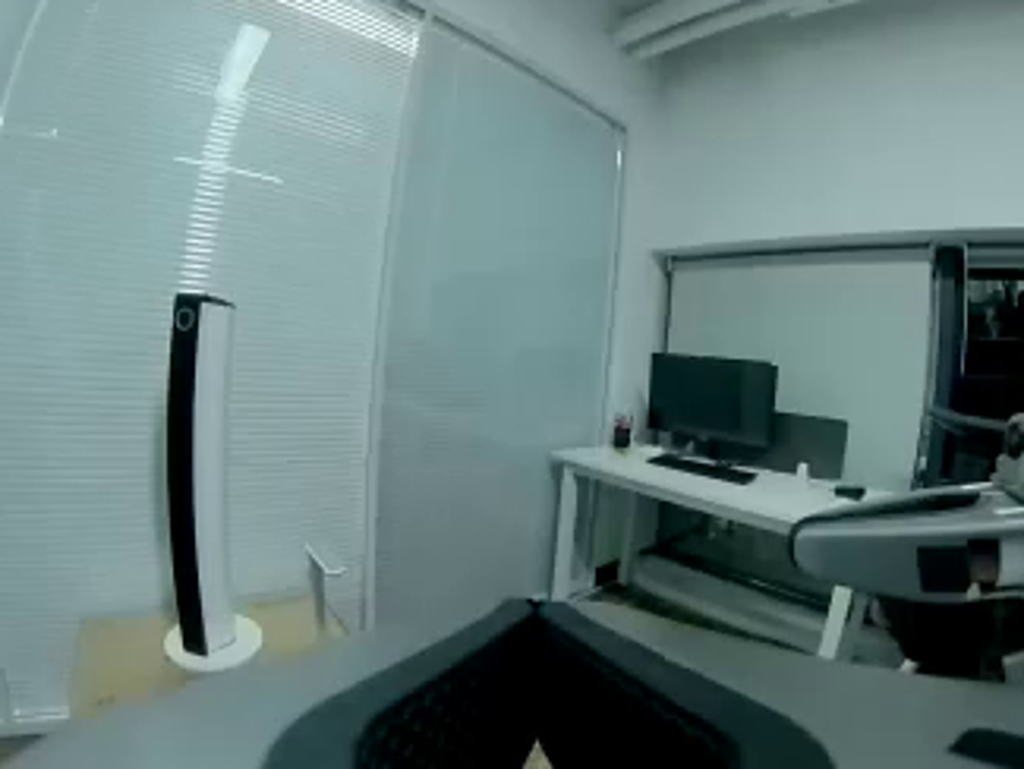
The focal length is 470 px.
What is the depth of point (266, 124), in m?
1.170
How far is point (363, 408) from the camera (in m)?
1.452
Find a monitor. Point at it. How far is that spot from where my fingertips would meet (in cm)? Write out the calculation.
Where the fingertips would meet: pixel (578, 585), depth ≈ 11.0 cm
Monitor: pixel (701, 395), depth ≈ 204.4 cm
Ahead = object depth − fingertip depth = 204.4 − 11.0 = 193.4 cm
Right of the fingertips ≈ 67.9 cm
Down from the fingertips ≈ 7.2 cm
Straight-line distance = √(ahead² + right² + down²) = √(193.4² + 67.9² + 7.2²) = 205.1 cm
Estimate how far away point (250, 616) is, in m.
1.096
